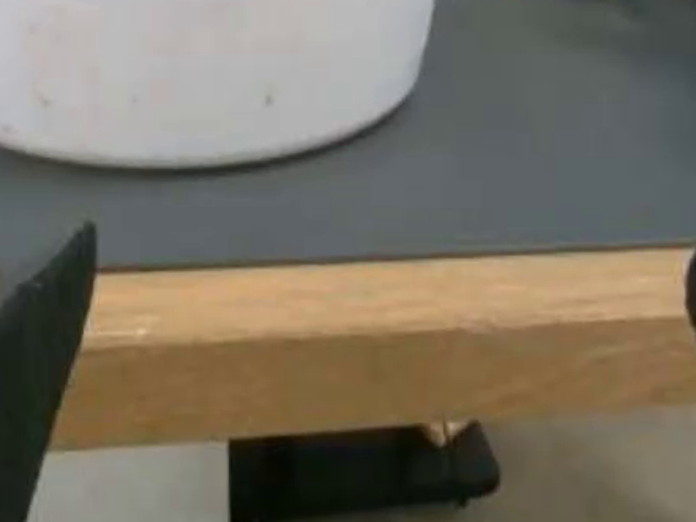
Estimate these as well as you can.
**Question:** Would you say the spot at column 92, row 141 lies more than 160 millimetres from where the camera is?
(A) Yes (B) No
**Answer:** (A)

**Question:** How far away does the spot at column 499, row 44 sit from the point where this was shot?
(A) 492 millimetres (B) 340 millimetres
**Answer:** (B)

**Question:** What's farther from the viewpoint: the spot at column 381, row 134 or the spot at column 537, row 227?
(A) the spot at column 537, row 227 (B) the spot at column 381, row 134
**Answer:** (B)

